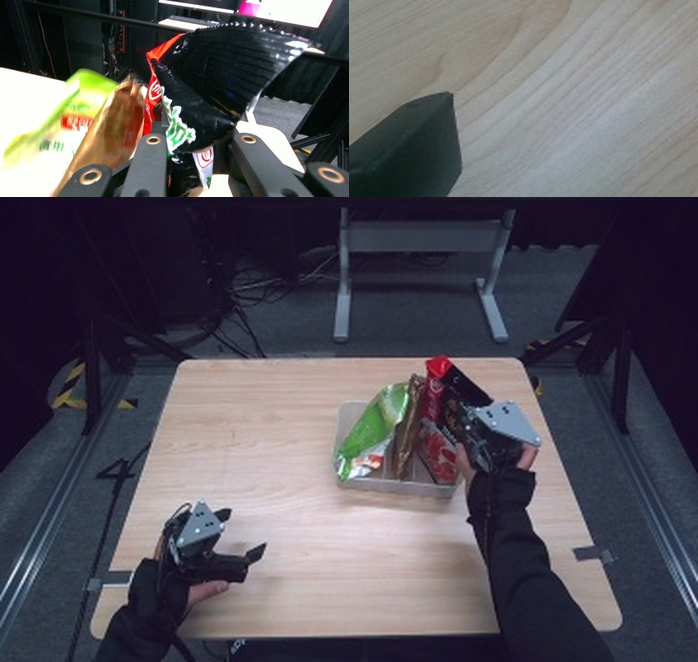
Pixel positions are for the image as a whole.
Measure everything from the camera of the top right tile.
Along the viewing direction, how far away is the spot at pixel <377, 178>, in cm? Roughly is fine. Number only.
7

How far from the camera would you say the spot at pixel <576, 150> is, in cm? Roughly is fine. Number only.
15

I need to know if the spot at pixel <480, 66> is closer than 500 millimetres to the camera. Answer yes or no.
Yes

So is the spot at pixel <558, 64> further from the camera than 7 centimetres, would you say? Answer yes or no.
Yes

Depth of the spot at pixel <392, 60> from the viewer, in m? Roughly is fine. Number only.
0.20

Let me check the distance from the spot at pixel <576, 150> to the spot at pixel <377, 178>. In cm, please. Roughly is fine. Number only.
10

